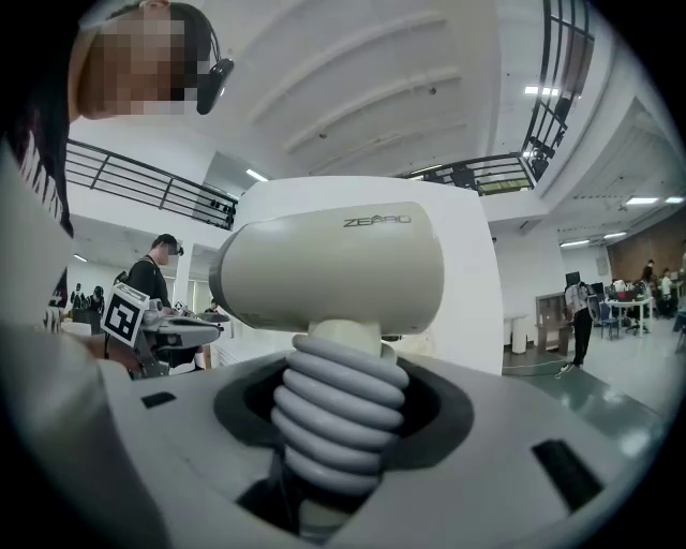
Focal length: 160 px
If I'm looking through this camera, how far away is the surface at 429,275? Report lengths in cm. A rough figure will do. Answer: approx. 7 centimeters
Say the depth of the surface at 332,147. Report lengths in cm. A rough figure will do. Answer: approx. 415 centimeters
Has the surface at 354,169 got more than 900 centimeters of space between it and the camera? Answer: no
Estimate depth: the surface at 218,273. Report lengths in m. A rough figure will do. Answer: approx. 0.09 meters
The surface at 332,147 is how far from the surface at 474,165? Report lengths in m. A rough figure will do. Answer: approx. 3.81 meters
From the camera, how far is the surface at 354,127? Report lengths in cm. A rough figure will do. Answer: approx. 350 centimeters
